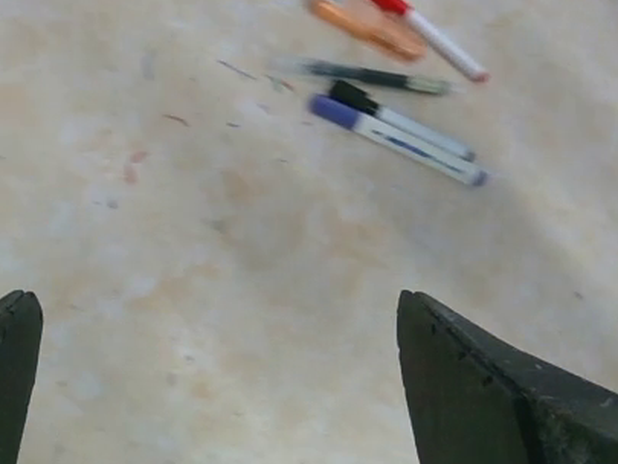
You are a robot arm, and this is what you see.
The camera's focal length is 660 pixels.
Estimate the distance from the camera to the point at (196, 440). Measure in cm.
~30.6 cm

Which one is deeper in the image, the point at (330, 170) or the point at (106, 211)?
the point at (330, 170)

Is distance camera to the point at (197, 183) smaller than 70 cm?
yes

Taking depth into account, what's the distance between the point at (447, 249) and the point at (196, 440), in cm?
~19.5 cm

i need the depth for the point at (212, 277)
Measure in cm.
~33.8 cm

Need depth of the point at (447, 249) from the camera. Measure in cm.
~41.5 cm

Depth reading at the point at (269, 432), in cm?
~32.3 cm

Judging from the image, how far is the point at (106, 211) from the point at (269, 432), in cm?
~13.6 cm

